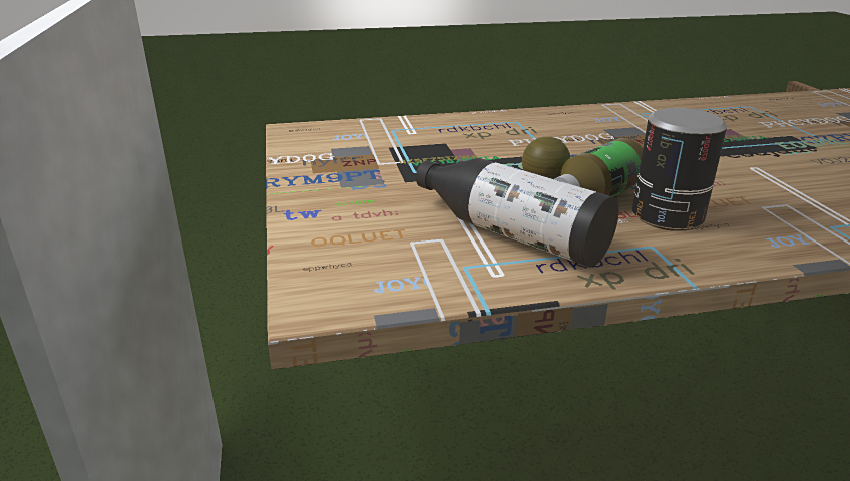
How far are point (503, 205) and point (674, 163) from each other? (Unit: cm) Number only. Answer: 17.5
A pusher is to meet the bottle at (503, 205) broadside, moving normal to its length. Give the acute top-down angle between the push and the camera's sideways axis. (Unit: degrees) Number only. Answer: 50
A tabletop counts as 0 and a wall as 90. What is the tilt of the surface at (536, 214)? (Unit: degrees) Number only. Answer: 68
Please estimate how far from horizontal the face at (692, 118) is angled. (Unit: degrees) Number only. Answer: 0
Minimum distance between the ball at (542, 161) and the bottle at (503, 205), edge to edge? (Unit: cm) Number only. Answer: 7.1
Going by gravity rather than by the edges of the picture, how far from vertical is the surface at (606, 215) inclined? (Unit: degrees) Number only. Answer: 0
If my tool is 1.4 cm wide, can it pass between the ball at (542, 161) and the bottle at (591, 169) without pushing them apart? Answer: No
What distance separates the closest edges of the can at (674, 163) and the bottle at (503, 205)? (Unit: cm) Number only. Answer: 7.1
